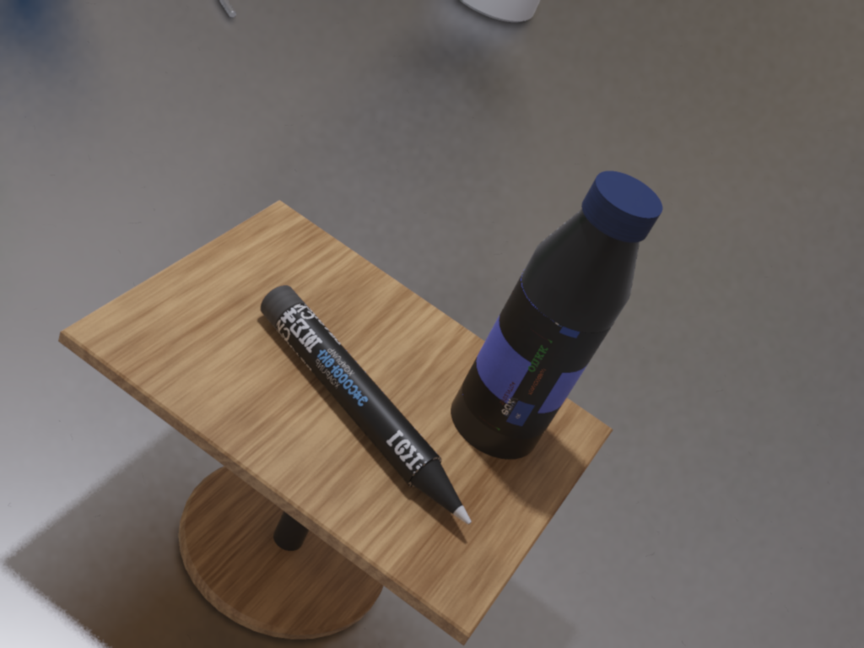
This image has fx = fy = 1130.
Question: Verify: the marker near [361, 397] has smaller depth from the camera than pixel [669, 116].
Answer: yes

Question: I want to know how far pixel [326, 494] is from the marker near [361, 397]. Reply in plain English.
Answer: Straight line: 4.8 centimetres.

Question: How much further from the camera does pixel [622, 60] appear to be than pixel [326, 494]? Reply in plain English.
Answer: Looks like 78.5 centimetres.

